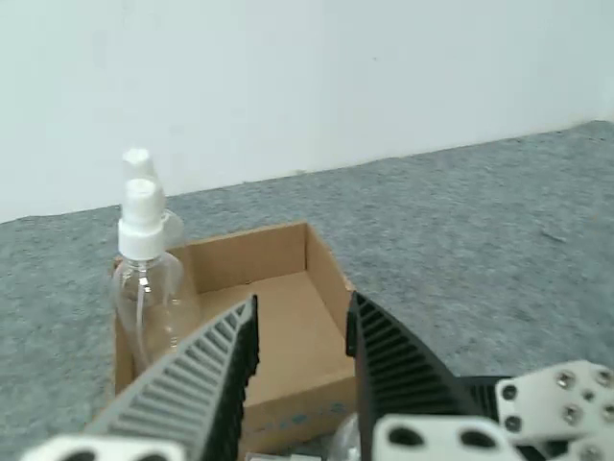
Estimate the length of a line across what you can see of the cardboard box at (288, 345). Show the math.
True size ≈ 16.3 cm
Opposite edges: (259, 228), (312, 436)
Size in pixels = √((312 - 259)² + (436 - 228)²) = 215 px
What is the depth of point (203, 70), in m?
0.454
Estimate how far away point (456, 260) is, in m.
0.427
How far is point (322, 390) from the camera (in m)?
0.259
